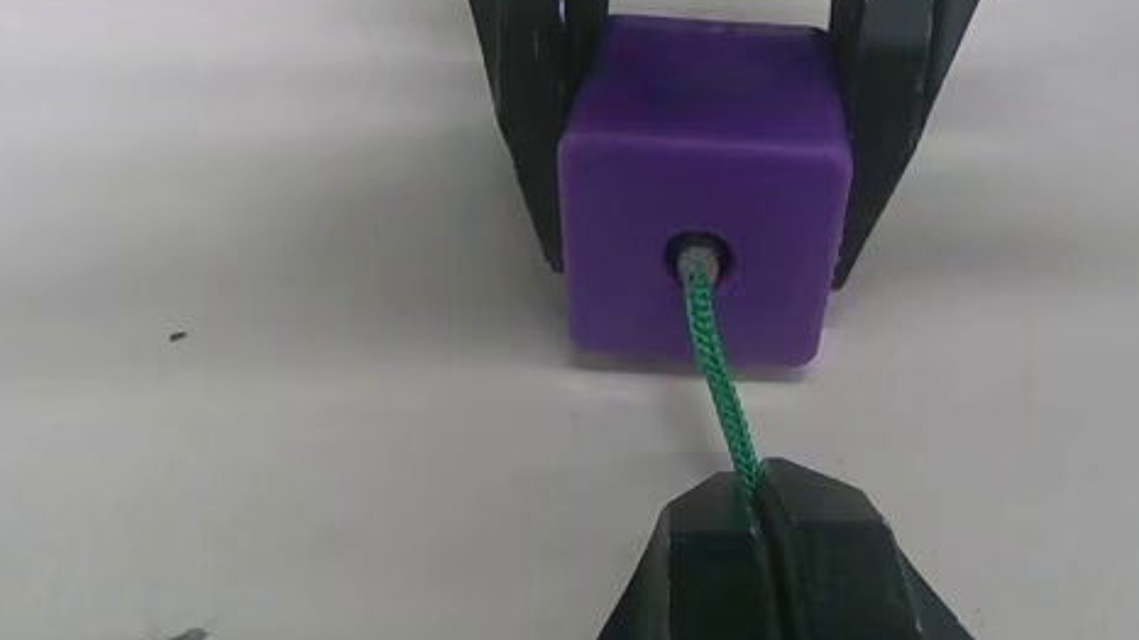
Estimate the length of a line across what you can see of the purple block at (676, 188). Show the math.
Physical size: about 2.9 cm
Edge pixels: (560, 181), (843, 200)
Size in pixels = sqrt((843 - 560)^2 + (200 - 181)^2) = 284 px
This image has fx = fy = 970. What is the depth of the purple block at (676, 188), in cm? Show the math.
Distance from the camera = focal length * physical size / size in pixels = 970 * 2.9 / 284 = 9.9 cm
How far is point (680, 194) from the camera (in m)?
0.099
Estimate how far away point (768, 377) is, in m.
0.118
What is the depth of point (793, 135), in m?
0.097
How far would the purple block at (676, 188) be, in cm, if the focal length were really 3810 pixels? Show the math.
Distance from the camera = focal length * physical size / size in pixels = 3810 * 2.9 / 284 = 38.9 cm
